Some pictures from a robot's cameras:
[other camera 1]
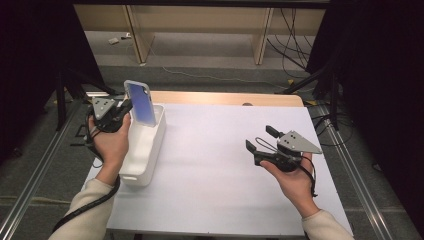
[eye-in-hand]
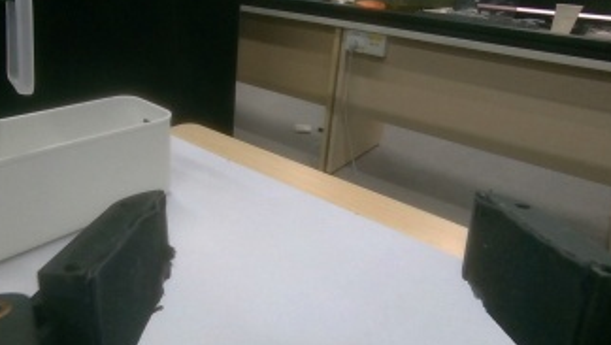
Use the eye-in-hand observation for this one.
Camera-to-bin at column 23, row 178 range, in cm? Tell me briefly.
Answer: Around 32.1 centimeters.
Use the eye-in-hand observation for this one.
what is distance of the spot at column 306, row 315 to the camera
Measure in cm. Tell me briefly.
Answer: Around 32.0 centimeters.
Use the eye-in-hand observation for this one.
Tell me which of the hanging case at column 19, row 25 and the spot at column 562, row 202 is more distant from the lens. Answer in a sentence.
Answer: The spot at column 562, row 202 sits farther back.
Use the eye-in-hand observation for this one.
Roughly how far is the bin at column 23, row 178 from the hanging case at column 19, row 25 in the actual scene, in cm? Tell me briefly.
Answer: Looks like 12.0 centimeters.
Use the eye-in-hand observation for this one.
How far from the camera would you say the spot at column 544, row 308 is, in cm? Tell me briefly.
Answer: 7.7 centimeters from the camera.
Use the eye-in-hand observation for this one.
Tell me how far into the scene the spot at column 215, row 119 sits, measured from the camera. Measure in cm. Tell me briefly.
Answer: 154.0 centimeters from the camera.
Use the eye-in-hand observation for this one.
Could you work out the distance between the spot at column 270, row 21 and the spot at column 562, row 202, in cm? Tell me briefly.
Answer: About 165.5 centimeters apart.
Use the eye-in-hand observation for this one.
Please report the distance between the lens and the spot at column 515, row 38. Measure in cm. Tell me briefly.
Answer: Roughly 117.2 centimeters.
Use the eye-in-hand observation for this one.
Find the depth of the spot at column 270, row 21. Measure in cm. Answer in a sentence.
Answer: It's 193.2 centimeters away.
